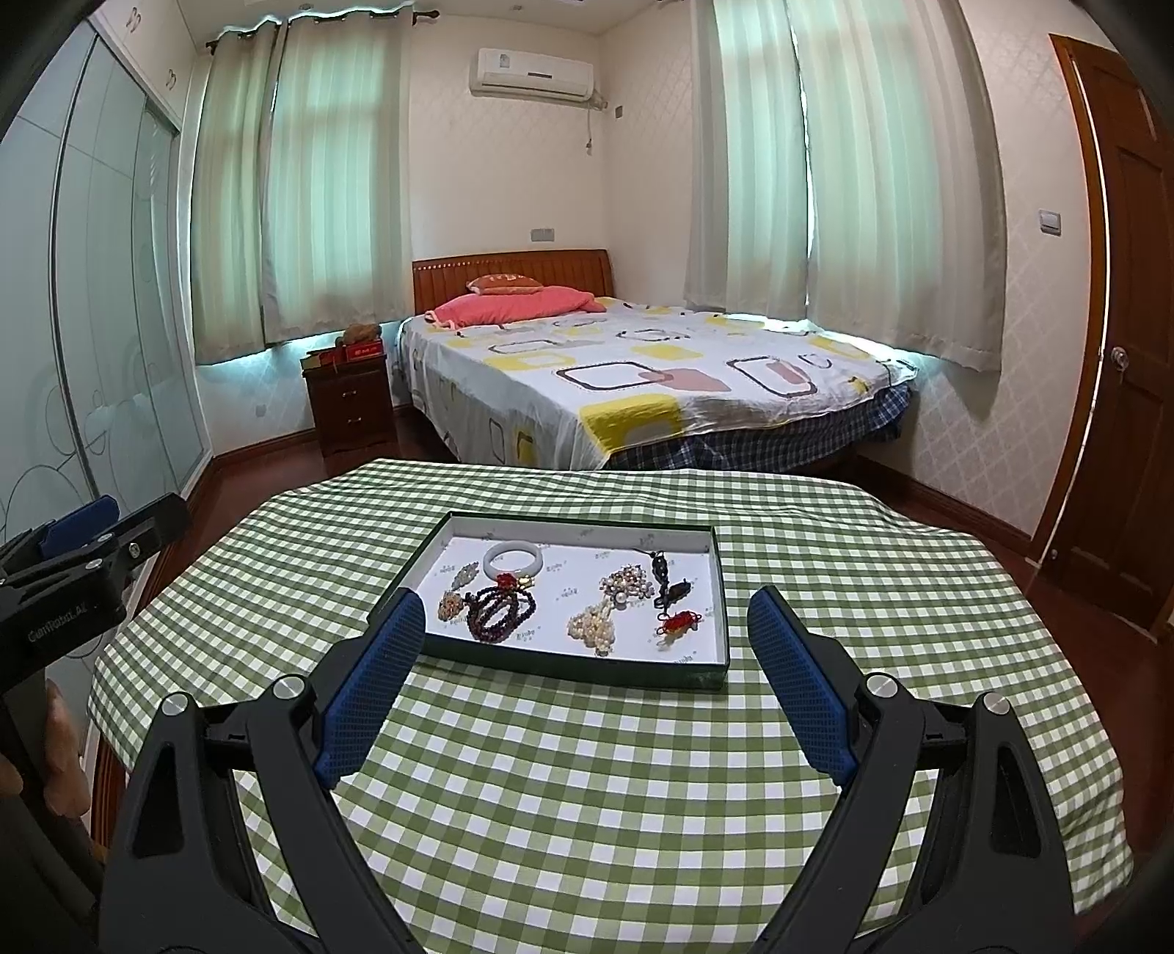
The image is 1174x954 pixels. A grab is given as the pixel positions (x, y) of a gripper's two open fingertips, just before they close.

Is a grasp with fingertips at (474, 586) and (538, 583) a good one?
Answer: Yes

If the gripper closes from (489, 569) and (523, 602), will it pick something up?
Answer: No

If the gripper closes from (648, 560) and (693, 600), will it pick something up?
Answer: Yes

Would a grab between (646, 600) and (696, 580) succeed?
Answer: Yes

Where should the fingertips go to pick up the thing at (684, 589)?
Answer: [[644, 563], [693, 598]]

